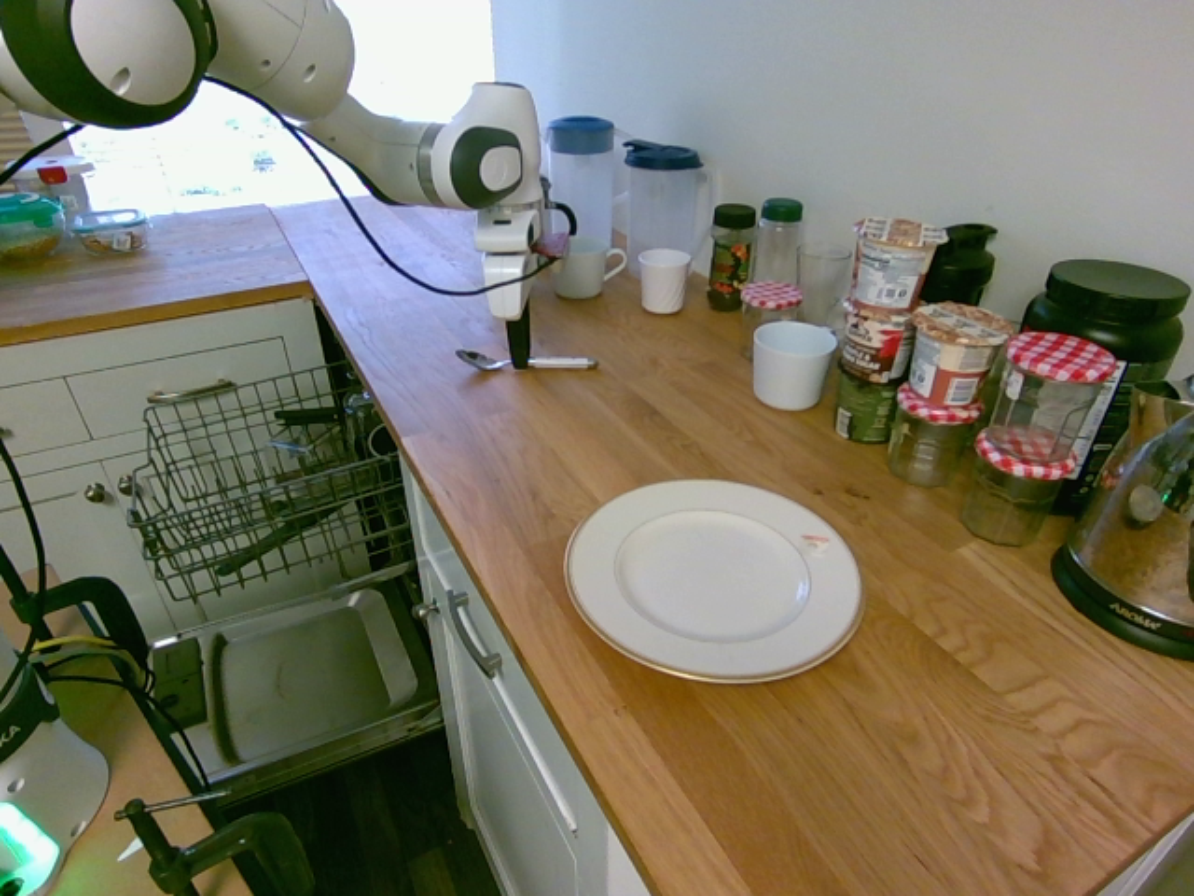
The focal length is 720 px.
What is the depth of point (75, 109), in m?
0.423
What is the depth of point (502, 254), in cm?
84.6
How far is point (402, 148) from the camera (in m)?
0.774
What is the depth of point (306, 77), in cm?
56.6
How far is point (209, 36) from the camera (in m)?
0.478
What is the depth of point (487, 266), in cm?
84.1
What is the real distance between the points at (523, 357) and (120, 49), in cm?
58.7
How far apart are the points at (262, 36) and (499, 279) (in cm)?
35.8
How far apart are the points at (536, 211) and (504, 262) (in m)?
0.083
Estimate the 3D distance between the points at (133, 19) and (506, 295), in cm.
47.5
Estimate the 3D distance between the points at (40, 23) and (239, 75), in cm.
17.5
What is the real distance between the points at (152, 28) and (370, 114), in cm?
37.8
